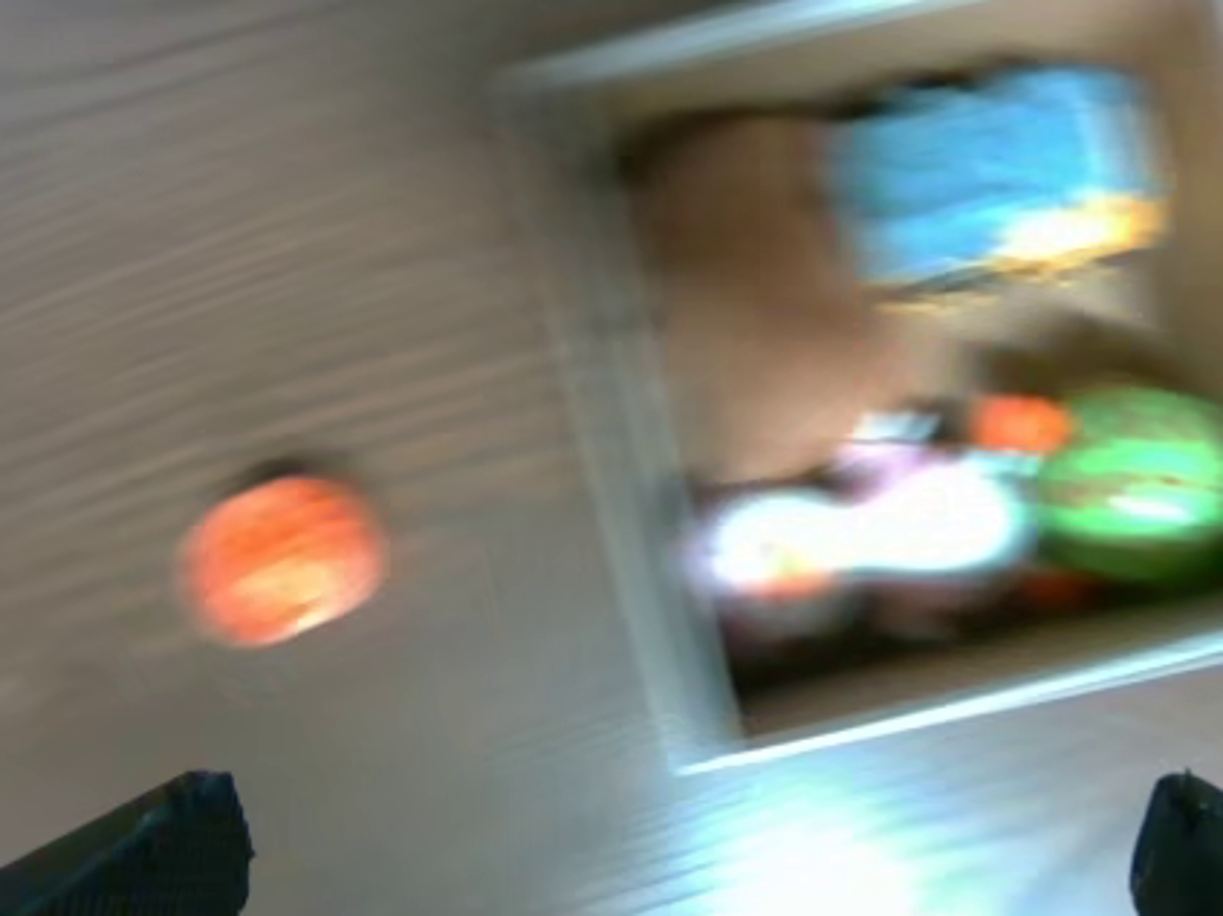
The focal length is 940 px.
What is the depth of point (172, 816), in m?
0.083
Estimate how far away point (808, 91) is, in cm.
27.6
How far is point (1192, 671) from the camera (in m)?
0.337
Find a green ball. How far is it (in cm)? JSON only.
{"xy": [1152, 486], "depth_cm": 27.2}
